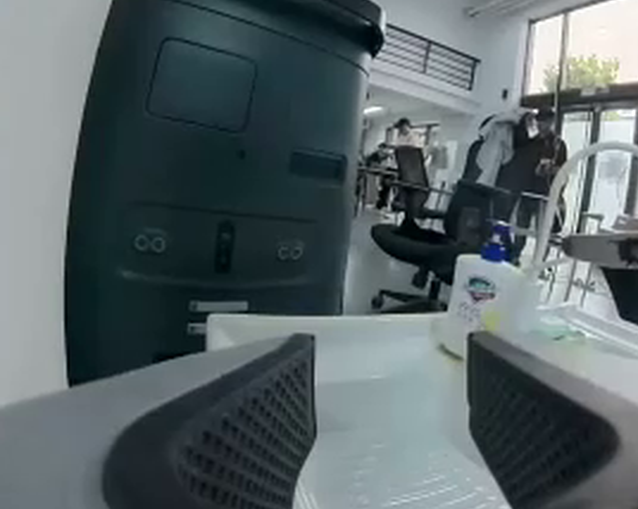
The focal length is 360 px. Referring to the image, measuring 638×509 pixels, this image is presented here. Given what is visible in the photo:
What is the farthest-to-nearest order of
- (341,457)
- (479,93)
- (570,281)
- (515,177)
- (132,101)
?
(479,93) > (570,281) > (515,177) > (132,101) > (341,457)

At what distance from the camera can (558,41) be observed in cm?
464.1

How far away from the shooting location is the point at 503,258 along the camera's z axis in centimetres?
45.5

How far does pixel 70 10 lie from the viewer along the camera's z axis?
26.4 cm

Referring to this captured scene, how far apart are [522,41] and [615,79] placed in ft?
7.006

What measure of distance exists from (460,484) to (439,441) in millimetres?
58

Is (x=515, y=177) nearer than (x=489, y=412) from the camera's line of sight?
No

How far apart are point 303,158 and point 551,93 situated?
6.497 m

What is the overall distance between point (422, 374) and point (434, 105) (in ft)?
22.638

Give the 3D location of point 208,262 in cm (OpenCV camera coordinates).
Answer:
(-18.1, 1.7, 60.3)

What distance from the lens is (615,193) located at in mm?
4120

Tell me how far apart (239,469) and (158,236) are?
1.760ft

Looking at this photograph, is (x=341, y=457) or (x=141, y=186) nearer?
(x=341, y=457)

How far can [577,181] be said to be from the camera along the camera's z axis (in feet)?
15.450

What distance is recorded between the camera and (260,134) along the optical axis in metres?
0.575

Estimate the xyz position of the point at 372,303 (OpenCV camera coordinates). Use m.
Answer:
(0.281, 0.267, 1.953)

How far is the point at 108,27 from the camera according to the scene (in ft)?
1.504

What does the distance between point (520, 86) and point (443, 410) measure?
7.042 meters

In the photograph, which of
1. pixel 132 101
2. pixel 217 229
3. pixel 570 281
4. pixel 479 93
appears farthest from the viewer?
pixel 479 93

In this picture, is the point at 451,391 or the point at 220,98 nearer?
the point at 451,391

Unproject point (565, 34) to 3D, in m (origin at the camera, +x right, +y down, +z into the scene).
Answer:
(4.208, -3.671, 4.464)

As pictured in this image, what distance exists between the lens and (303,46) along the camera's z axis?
55.8 centimetres

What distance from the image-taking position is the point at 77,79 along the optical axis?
0.344 metres
